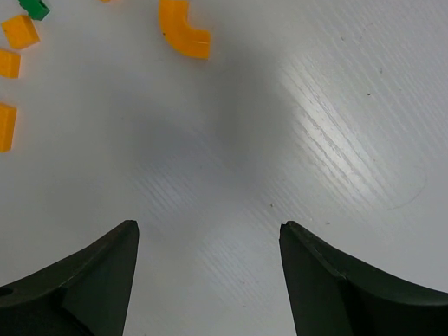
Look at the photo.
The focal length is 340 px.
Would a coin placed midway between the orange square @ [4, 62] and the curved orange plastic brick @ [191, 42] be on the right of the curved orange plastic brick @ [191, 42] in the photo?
No.
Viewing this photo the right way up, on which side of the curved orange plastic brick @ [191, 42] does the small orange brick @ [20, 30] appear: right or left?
Left.
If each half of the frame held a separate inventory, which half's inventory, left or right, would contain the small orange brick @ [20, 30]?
Left.
